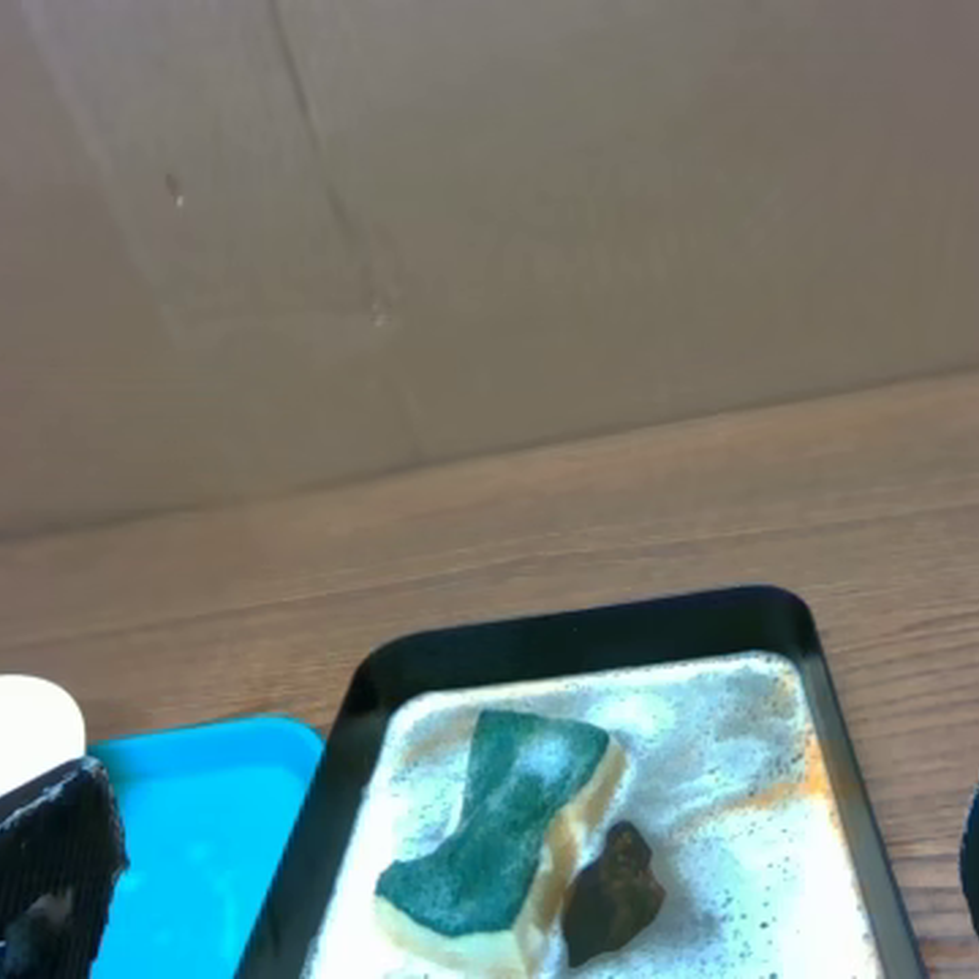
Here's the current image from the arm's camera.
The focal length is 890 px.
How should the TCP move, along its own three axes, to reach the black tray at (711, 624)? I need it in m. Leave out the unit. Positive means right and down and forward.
(+0.071, +0.132, +0.237)
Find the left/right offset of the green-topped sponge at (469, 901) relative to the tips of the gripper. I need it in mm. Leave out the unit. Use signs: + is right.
-21
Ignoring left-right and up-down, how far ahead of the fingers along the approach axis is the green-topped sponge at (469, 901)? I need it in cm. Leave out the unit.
11.6
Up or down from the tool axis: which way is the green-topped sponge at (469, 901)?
down
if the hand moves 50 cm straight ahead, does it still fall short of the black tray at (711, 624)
nope
